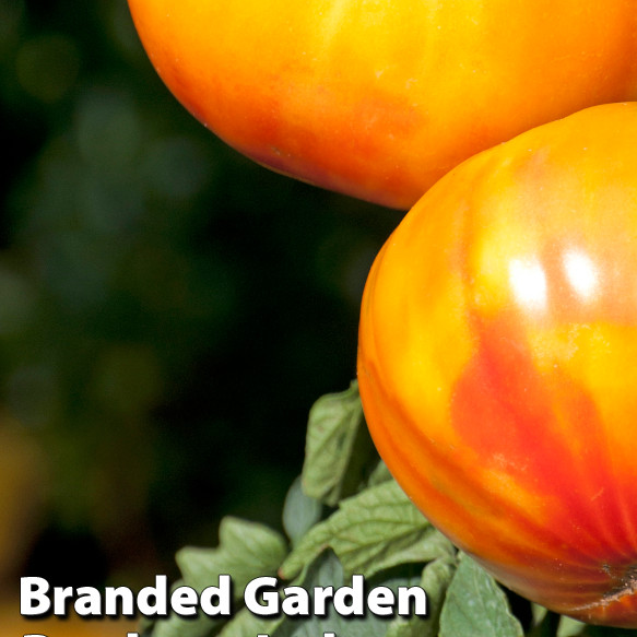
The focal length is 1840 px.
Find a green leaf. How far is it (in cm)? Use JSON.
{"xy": [370, 533], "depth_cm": 33.9}
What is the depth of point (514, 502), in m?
0.278
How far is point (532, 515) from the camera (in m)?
0.278
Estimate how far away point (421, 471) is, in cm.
28.9
